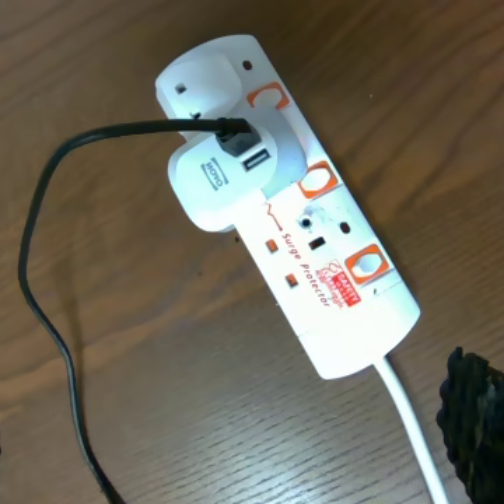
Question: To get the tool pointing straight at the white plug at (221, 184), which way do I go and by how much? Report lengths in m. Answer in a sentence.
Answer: Aiming the tool tip at the white plug at (221, 184) without moving forward requires 0.008 m right and 0.006 m up.

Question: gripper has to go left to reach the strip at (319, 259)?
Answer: Nope.

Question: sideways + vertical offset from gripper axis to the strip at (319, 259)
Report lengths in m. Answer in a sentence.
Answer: The alignment correction needed for the strip at (319, 259) in the gripper's own frame is 0.063 m right and 0.037 m down.

